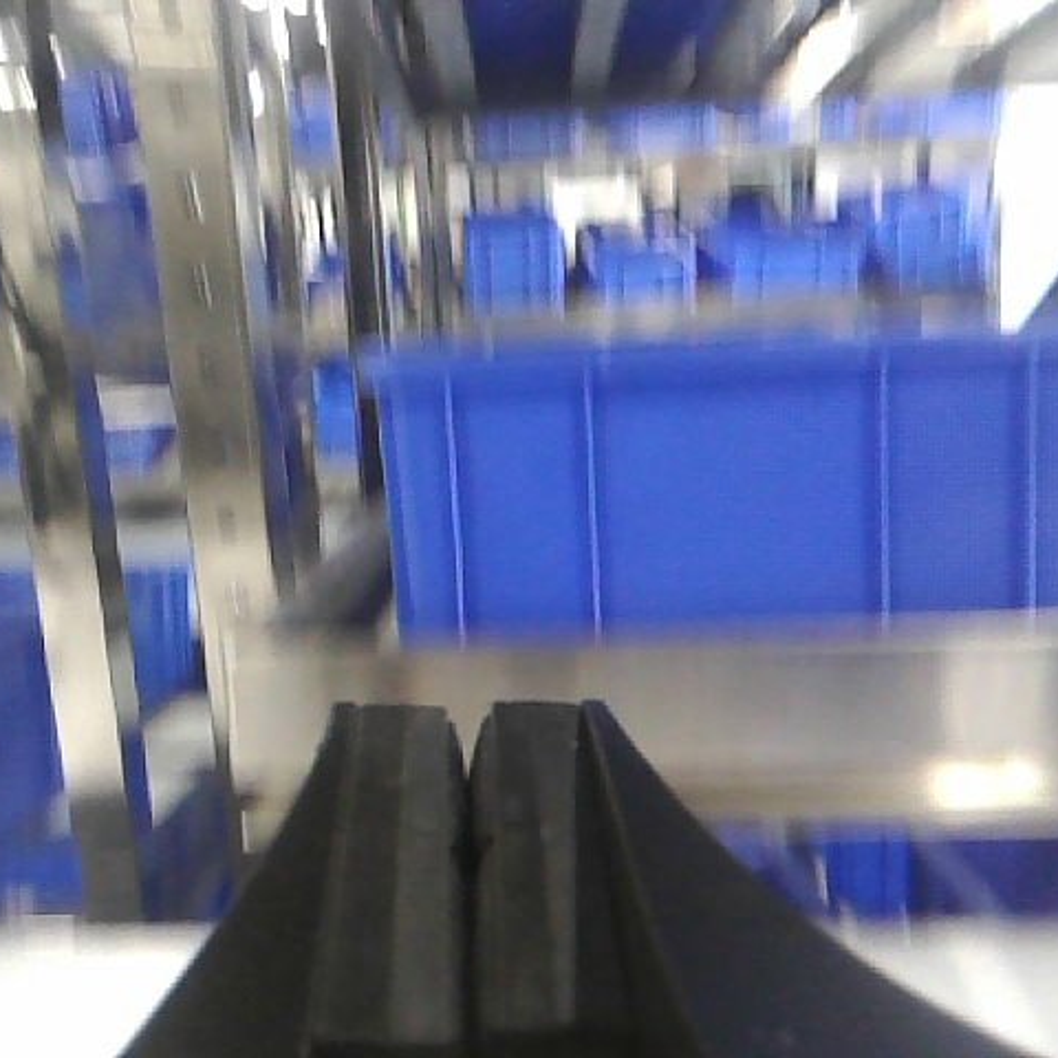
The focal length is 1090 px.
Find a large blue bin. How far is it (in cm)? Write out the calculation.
Position in the image: (609, 490)
Opposite edges: (729, 342), (732, 616)
Size in pixels = √((732 - 729)² + (616 - 342)²) = 274 px
Physical size ≈ 13.1 cm
Depth = focal length · physical size / size in pixels = 1090 · 13.1 / 274 = 52.1 cm
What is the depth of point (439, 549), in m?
0.532
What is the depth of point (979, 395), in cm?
51.1
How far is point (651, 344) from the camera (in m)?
0.508
